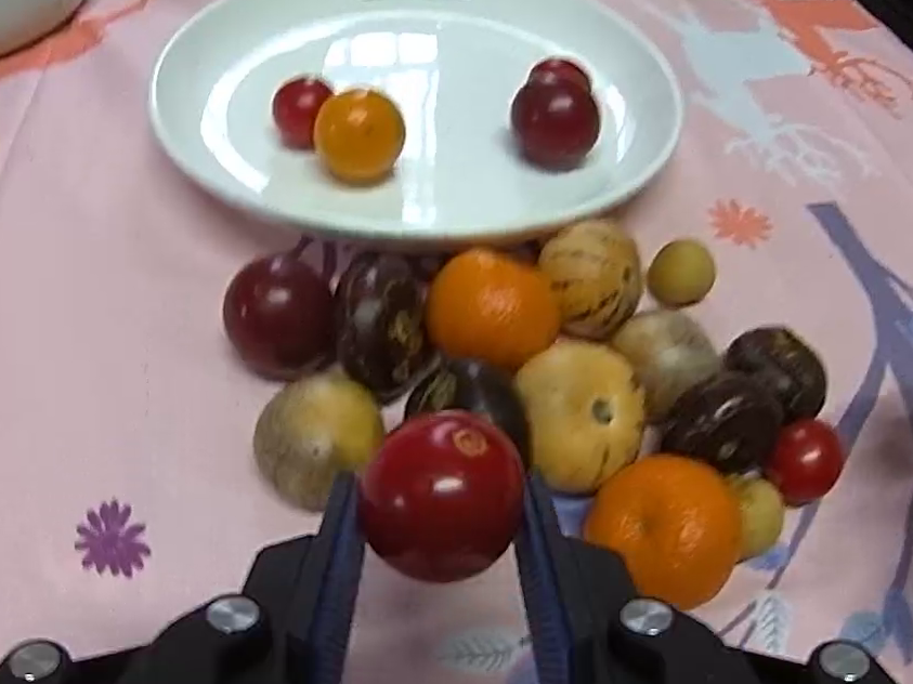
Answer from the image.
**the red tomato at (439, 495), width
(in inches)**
1.1 inches

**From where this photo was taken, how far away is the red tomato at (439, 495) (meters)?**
0.103 meters

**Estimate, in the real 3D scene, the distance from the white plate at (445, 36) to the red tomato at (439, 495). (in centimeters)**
32.2 centimeters

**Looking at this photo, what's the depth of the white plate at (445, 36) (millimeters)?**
362 millimeters

